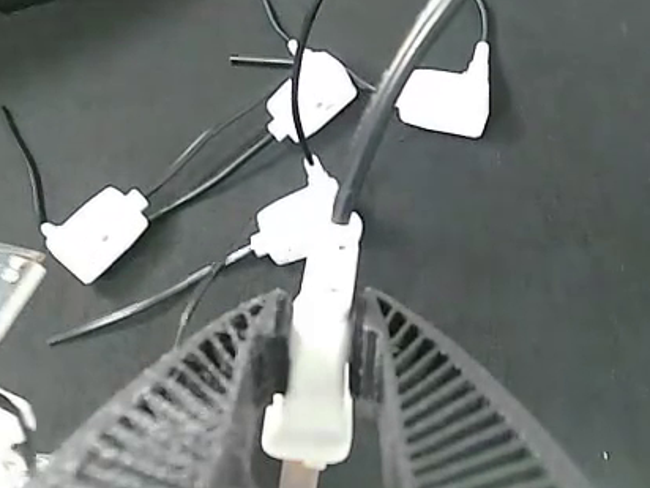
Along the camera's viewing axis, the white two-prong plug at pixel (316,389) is 5.0 inches out.
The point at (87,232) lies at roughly 16.1 inches from the camera.
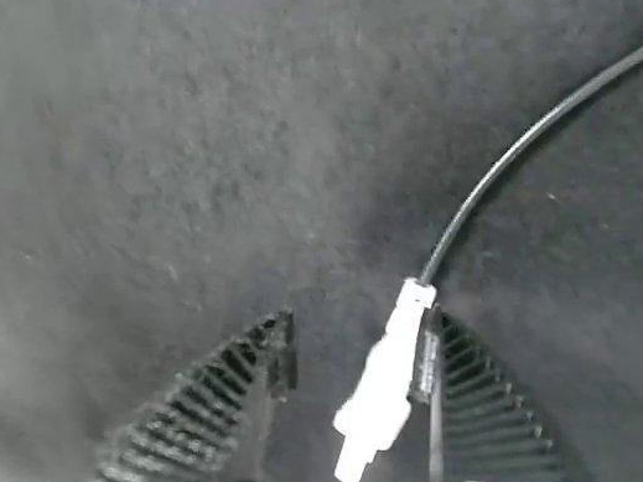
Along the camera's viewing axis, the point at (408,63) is 4.8 inches out.
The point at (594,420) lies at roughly 5.5 inches from the camera.
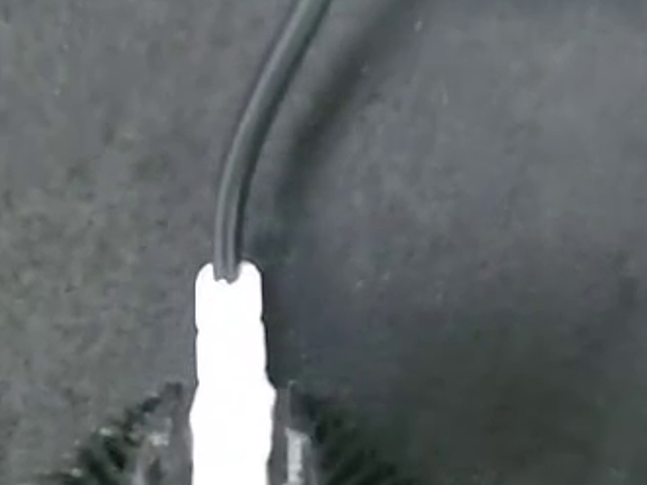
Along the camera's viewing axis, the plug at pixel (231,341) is 4.4 inches out.
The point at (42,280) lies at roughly 4.6 inches from the camera.
